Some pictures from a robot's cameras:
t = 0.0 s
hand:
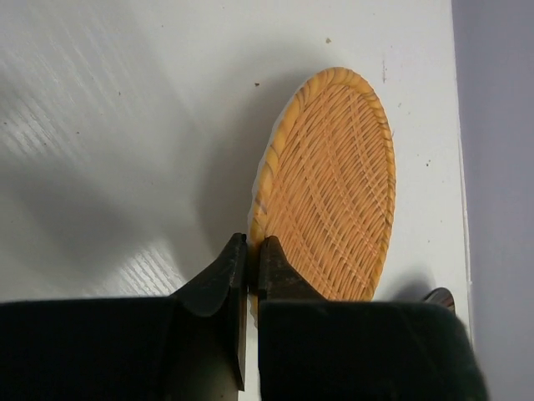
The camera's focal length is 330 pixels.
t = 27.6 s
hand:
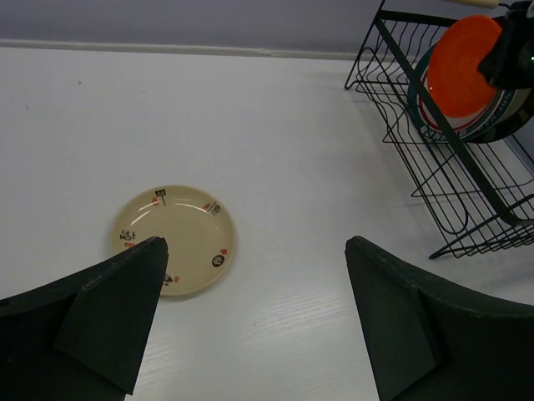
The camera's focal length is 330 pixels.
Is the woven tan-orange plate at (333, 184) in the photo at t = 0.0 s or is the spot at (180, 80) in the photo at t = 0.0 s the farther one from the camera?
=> The woven tan-orange plate at (333, 184) in the photo at t = 0.0 s.
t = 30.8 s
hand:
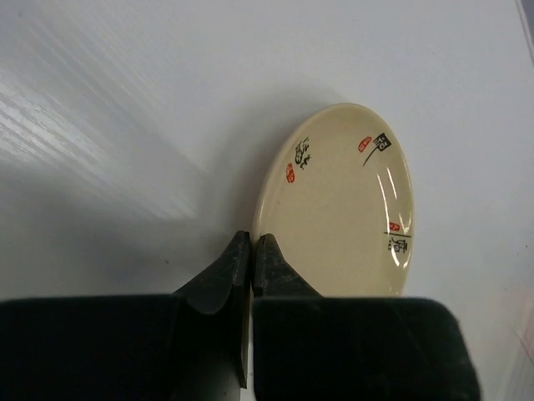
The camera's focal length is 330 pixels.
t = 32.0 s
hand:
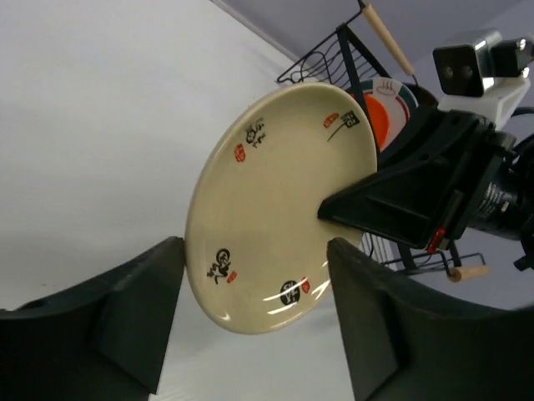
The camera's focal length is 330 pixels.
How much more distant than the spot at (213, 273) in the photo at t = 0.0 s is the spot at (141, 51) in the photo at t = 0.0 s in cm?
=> 3 centimetres.
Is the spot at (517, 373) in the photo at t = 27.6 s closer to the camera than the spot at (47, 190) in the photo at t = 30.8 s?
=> Yes.
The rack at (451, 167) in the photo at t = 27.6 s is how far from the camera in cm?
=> 63 centimetres.
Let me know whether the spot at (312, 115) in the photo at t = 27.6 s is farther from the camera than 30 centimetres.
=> Yes.
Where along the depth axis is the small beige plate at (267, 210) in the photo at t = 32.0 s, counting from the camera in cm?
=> 19 centimetres.
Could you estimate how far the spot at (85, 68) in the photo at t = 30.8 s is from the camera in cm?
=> 12 centimetres.
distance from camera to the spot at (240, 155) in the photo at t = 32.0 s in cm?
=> 16 centimetres.
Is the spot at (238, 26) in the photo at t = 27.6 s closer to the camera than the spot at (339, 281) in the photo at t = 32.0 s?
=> No.
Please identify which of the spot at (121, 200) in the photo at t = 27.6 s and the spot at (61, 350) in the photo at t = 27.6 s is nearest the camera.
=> The spot at (61, 350) in the photo at t = 27.6 s.
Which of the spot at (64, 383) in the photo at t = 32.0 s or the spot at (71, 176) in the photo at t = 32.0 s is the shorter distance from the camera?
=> The spot at (64, 383) in the photo at t = 32.0 s.
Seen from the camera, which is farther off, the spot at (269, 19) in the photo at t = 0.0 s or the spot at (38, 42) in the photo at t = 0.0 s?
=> The spot at (269, 19) in the photo at t = 0.0 s.
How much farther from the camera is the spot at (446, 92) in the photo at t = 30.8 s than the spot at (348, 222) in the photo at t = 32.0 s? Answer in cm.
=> 6 centimetres.
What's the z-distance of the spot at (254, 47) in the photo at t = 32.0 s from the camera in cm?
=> 61 centimetres.
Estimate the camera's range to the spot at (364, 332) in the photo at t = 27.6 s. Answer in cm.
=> 13 centimetres.
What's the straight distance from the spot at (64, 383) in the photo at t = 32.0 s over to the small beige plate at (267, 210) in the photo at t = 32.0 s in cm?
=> 14 centimetres.
